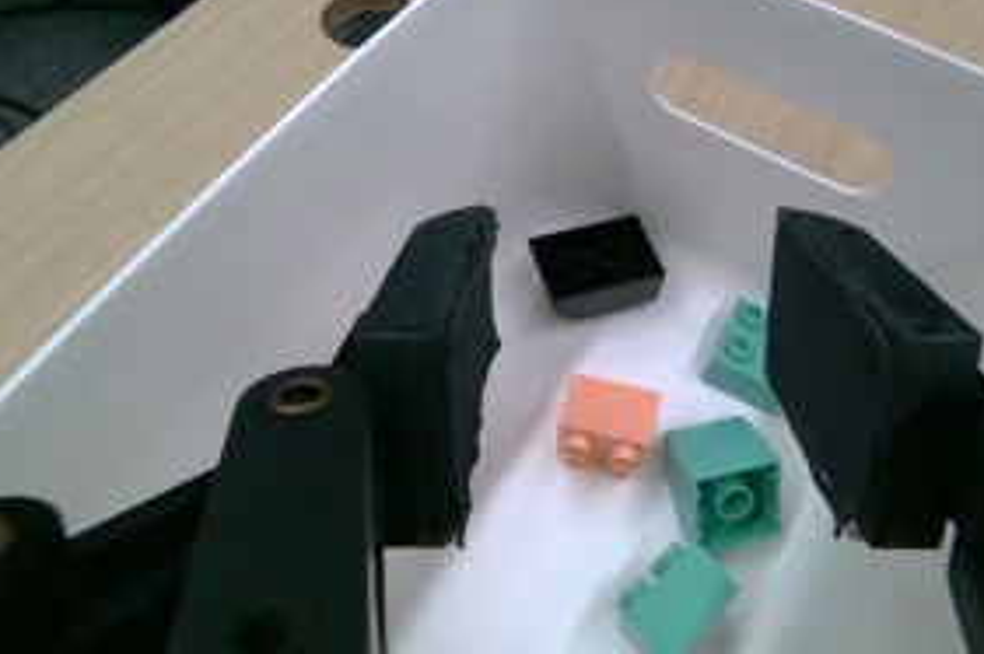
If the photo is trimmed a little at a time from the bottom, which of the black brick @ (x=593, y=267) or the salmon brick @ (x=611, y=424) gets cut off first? the salmon brick
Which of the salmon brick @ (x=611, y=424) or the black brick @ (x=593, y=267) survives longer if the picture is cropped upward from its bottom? the black brick
